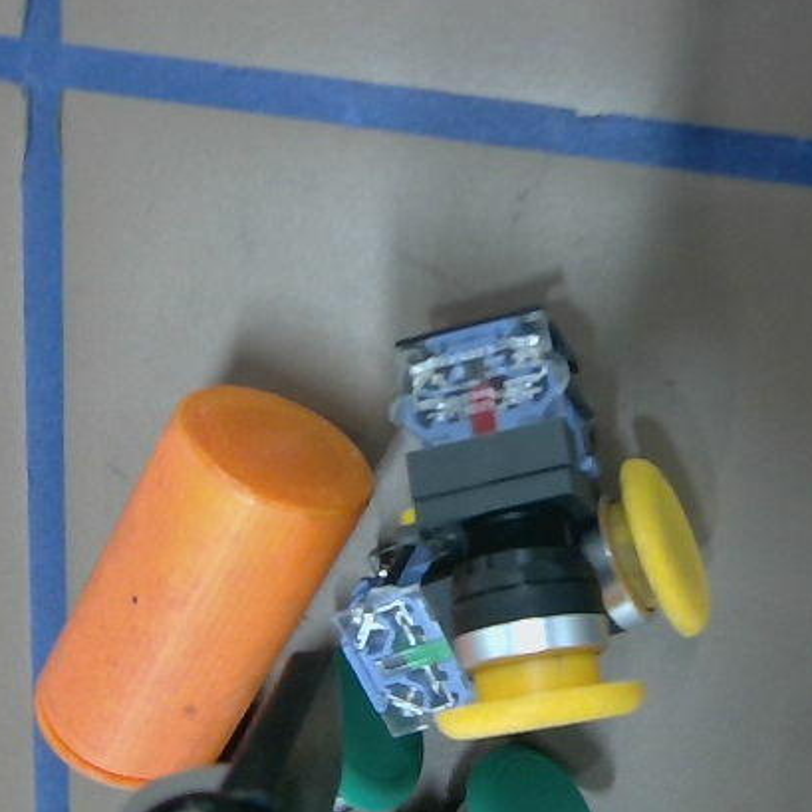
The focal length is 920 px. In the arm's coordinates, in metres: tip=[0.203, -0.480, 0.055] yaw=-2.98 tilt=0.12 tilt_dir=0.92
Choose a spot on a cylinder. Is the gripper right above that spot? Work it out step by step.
Cylinder: pixel (249, 499)
Where the gripper would land: (597, 664)
Offset right in the picture: about -0.069 m
Offset up in the picture: about 0.022 m
Picture right, in the arm's axes = (cos(yaw), sin(yaw)) = (cos(-2.98), sin(-2.98)) = (-0.987, -0.161)
Picture up, in the arm's axes = (-sin(yaw), cos(yaw)) = (0.161, -0.987)
Move = offset right * picture right + offset up * picture up = -0.069 * (-0.987, -0.161) + 0.022 * (0.161, -0.987) = (0.072, -0.011) m
Target = tip + move = (0.203, -0.480) + (0.072, -0.011) = (0.275, -0.491) m
Distance to move = sqrt(0.072^2 + (-0.011)^2) = 0.073 m
Lined up (within 0.02 m)? 0.073 >= 0.02, so no
